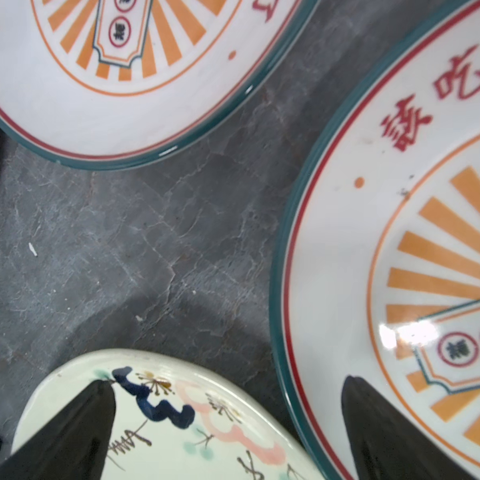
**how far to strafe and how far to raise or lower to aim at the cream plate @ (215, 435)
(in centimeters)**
0.7 centimetres left, 5.5 centimetres down

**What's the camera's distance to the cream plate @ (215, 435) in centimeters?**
13.5 centimetres

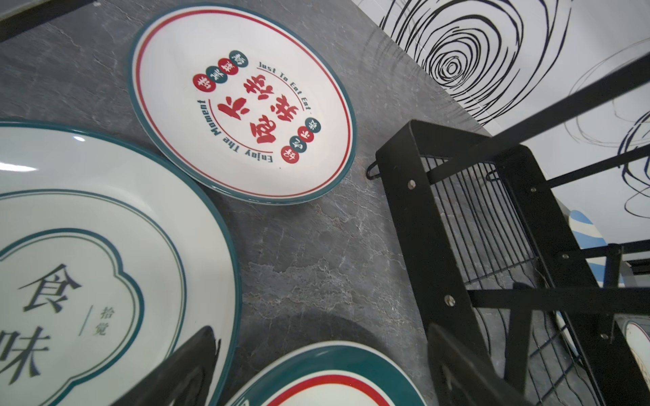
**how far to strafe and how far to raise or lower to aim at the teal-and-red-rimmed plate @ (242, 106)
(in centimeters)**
7.8 centimetres left, 6.8 centimetres up

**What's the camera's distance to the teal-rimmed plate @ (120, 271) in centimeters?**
13.8 centimetres

